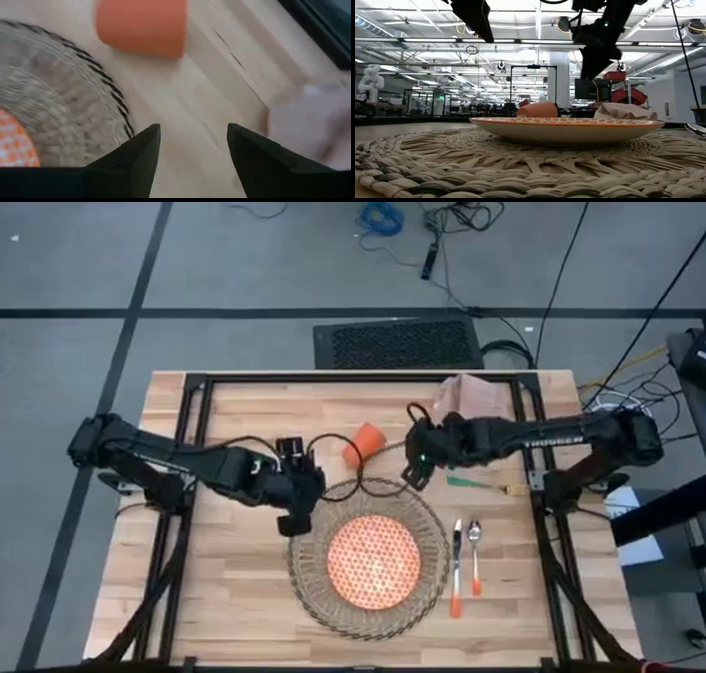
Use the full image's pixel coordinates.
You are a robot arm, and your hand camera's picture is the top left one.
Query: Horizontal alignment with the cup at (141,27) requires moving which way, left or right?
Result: Relative to the gripper, the cup at (141,27) is on the left.
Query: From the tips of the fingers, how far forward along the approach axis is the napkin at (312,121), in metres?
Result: Along the gripper's pointing direction, the napkin at (312,121) lies ahead of the fingertips by 0.139 metres.
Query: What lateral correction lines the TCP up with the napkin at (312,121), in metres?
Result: The arm's lateral step to align the jaws with the napkin at (312,121) is 0.192 metres right.
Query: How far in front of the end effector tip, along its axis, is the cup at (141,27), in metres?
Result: The along-axis distance from the fingertips to the cup at (141,27) works out to 0.111 metres.
